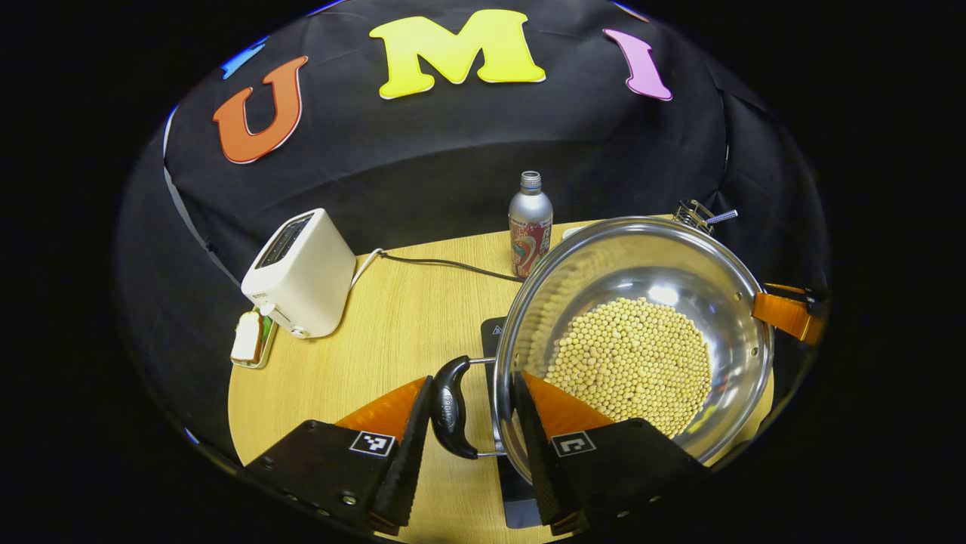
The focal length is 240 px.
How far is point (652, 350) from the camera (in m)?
0.178
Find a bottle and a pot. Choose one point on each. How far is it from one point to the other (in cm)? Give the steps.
Bottle: at (531, 208), depth ≈ 28.9 cm
Pot: at (605, 269), depth ≈ 20.4 cm
Gap in the image plane ≈ 10.3 cm
Depth gap = 28.9 - 20.4 = 8.5 cm
Straight-line distance = √(gap in the image plane² + depth gap²) = √(10.3² + 8.5²) = 13.4 cm
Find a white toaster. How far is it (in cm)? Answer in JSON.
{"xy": [296, 280], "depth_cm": 26.7}
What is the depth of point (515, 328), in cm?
15.4
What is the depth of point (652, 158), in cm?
43.1
